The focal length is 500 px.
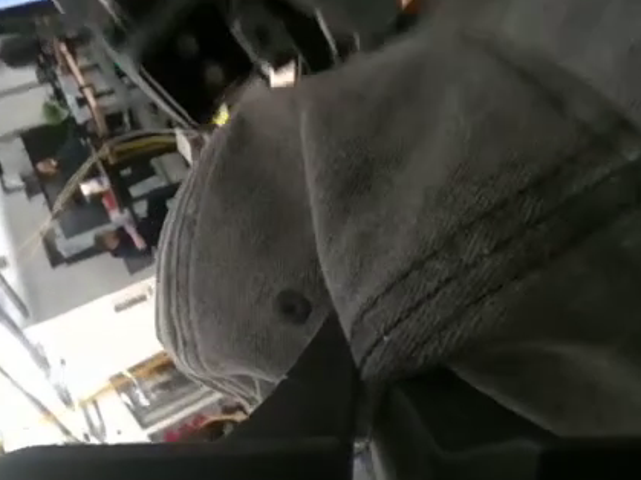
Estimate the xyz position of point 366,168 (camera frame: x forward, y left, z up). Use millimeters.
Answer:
(93, -8, 13)

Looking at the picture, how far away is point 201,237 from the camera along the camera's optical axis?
0.112 metres

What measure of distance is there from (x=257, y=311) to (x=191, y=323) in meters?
0.017

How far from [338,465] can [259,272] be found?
0.248ft

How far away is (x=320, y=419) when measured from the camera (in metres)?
0.062

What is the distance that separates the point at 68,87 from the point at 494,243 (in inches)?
221.33

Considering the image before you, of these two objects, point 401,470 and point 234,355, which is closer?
point 401,470

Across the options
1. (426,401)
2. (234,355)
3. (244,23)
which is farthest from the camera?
(244,23)

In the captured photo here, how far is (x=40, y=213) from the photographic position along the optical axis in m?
4.394

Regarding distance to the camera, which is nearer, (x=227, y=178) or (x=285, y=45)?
(x=227, y=178)

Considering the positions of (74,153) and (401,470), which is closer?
(401,470)

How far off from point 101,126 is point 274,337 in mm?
5271

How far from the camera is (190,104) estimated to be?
0.218 metres

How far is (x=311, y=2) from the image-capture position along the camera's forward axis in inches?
5.40

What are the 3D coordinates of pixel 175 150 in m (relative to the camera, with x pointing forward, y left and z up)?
(5.082, 1.508, 0.925)

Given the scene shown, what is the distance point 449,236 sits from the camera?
3.25 inches

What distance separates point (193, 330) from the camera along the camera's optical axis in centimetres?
11.3

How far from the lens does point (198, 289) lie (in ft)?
0.365

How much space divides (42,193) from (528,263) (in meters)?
5.087

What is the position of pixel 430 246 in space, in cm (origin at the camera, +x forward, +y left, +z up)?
(8.2, -1.8, -0.1)

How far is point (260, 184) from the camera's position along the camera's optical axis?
111 mm

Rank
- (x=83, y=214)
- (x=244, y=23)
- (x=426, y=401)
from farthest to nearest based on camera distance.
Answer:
(x=83, y=214) → (x=244, y=23) → (x=426, y=401)

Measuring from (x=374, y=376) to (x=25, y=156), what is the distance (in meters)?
5.230
